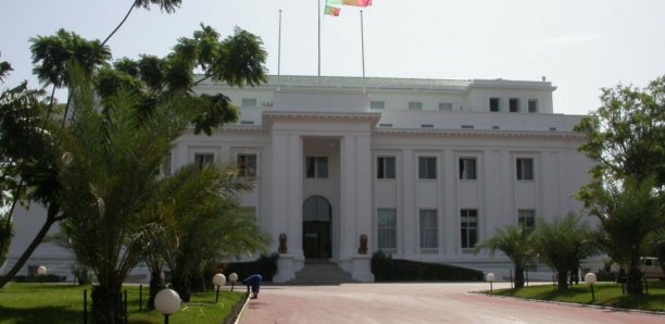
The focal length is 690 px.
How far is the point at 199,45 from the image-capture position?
19.3m

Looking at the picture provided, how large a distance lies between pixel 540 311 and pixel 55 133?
44.8 ft

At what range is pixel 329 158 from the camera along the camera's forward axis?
4569cm

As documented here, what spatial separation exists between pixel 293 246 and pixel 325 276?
9.27ft

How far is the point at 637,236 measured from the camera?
866 inches

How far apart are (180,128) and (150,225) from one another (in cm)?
195

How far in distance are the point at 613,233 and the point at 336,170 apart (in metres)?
24.6

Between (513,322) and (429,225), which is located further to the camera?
(429,225)

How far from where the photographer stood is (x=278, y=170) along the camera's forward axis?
4084 cm

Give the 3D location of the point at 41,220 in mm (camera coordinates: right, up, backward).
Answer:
(-18084, -3617, -42875)

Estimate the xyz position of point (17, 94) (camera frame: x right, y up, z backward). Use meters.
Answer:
(-7.05, 1.52, -15.44)

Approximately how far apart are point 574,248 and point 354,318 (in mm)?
11600

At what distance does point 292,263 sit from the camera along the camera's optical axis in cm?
3881

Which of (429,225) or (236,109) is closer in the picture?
(236,109)

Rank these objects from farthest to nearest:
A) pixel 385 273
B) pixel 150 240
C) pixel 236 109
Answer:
1. pixel 385 273
2. pixel 236 109
3. pixel 150 240

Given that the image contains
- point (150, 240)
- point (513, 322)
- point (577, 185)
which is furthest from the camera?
point (577, 185)

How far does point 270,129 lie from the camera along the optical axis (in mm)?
42875

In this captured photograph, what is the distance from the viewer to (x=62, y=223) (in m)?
13.6

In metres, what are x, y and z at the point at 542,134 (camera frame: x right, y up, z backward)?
(13.82, 1.82, -45.31)

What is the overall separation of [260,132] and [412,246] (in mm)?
12016

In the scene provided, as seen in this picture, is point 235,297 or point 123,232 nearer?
point 123,232

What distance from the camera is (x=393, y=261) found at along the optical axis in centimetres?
3912

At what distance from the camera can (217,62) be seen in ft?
63.5
